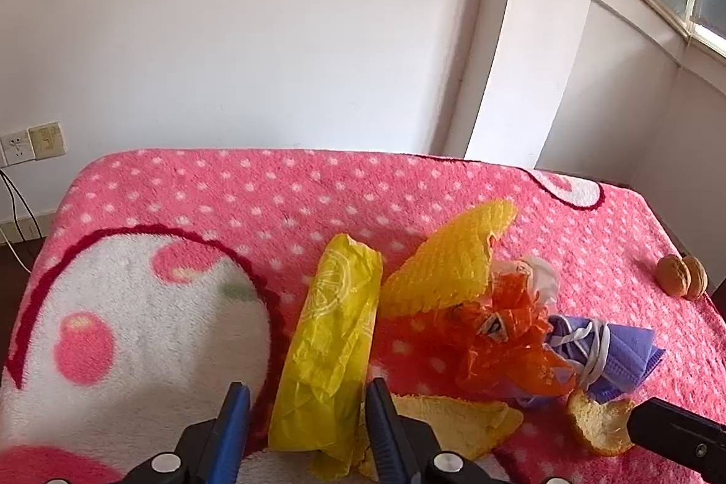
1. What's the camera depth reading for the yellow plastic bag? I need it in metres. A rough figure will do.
It's about 0.12 m away.
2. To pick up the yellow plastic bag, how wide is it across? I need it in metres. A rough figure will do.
roughly 0.03 m
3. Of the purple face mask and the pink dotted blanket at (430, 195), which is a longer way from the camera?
The pink dotted blanket is farther.
